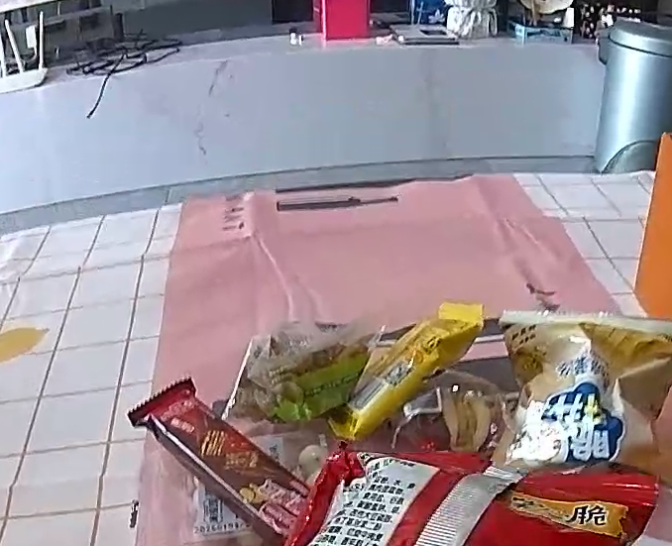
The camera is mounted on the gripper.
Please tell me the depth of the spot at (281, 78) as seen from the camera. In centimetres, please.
Around 175.8 centimetres

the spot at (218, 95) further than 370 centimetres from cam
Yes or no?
No

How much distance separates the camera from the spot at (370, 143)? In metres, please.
Around 1.863 metres

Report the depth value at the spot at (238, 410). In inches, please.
Around 14.2 inches

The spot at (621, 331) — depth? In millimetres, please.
Around 318 millimetres

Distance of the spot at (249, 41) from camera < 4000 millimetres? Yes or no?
Yes

